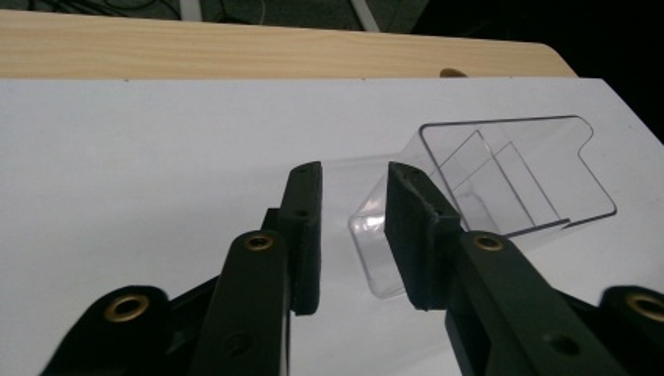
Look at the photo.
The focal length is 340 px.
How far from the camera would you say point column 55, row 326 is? 6.5 inches.
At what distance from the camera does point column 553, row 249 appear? 11.2 inches.
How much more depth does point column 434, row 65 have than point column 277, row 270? 13.5 inches.
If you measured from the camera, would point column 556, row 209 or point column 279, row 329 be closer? Point column 279, row 329.
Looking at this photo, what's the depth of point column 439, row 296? 3.3 inches.
